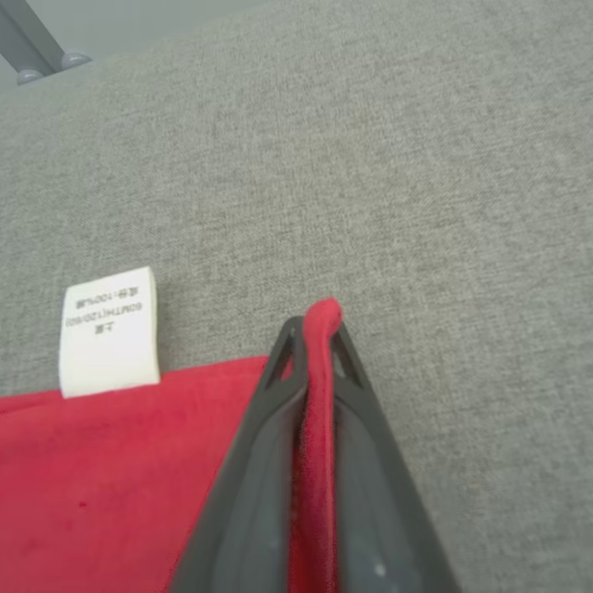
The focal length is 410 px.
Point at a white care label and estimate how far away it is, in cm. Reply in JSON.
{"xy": [109, 330], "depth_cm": 10.8}
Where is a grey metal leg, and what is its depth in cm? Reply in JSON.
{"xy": [18, 41], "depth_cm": 47.1}
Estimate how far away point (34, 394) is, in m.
0.115
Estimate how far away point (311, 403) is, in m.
0.078
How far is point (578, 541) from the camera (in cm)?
8.0
